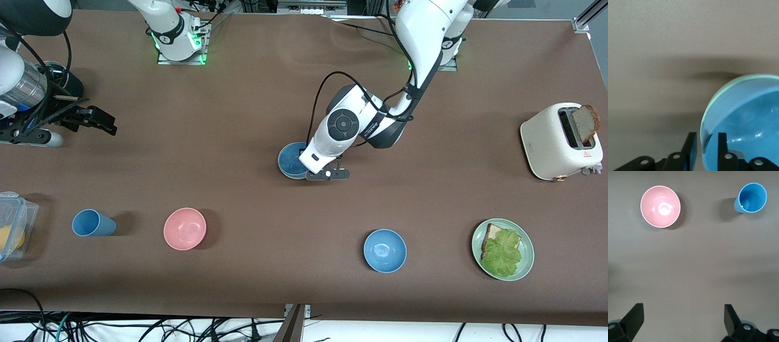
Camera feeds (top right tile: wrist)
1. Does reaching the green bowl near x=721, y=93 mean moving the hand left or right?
right
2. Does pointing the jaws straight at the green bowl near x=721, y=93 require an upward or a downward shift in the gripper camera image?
up
